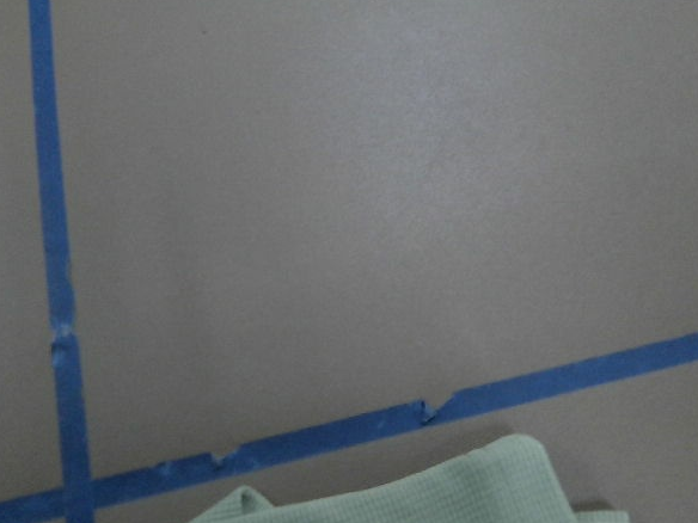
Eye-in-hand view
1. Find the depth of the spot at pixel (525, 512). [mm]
The spot at pixel (525, 512) sits about 180mm away.
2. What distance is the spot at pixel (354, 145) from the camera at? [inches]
Looks like 9.2in.
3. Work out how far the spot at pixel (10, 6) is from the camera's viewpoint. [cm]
26.2cm from the camera.
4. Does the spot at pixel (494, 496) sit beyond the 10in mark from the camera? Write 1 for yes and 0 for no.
0
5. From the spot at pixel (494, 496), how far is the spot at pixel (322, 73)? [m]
I'd say 0.184m.
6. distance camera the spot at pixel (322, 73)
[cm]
The spot at pixel (322, 73) sits about 24.6cm away.
